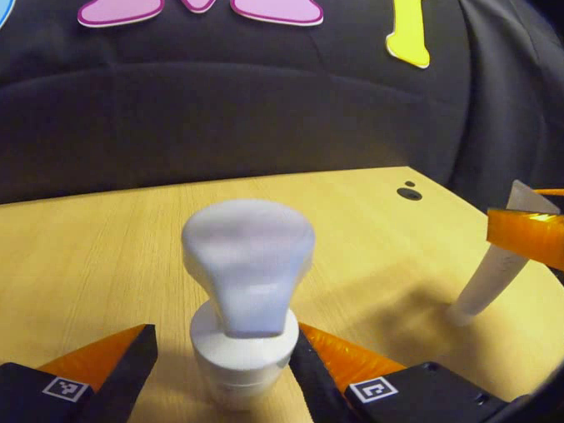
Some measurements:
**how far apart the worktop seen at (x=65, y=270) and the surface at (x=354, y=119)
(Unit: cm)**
50.1 cm

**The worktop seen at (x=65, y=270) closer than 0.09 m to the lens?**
no

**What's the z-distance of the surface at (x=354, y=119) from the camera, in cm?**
44.0 cm

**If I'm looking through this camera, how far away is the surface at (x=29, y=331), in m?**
0.132 m

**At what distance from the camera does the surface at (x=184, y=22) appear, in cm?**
23.2 cm

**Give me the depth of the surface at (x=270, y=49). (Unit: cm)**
29.9 cm

